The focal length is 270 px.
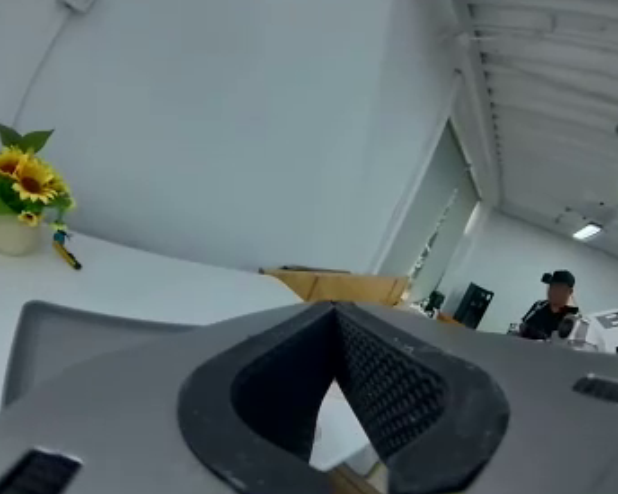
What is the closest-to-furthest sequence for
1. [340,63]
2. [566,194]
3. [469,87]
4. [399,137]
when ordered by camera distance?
[340,63]
[399,137]
[469,87]
[566,194]

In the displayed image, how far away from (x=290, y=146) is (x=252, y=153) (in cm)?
16.4

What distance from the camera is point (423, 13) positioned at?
41.05 inches

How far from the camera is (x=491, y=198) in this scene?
4.238 meters

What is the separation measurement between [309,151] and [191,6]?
67.2 cm

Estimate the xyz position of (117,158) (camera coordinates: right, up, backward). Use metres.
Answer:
(-0.510, 0.204, -0.609)

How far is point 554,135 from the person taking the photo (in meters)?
1.886

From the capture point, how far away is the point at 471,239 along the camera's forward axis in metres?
4.621

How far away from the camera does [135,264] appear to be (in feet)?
1.943

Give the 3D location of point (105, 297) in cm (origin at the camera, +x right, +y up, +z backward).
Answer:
(-36.7, -10.9, -44.6)

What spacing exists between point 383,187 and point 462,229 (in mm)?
3543

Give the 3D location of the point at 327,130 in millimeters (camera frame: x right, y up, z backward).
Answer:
(76, 480, -1043)

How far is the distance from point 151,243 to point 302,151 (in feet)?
2.075

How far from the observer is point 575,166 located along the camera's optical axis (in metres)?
2.093

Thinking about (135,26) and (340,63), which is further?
(340,63)

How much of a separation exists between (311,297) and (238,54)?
1.135 m

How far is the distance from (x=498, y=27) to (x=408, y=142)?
1.057 meters

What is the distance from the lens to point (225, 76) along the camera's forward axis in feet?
2.201

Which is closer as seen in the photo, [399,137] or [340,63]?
[340,63]

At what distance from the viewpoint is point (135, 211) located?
711 millimetres

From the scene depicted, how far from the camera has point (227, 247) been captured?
0.996m

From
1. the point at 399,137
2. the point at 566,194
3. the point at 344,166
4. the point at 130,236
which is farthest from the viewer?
the point at 566,194
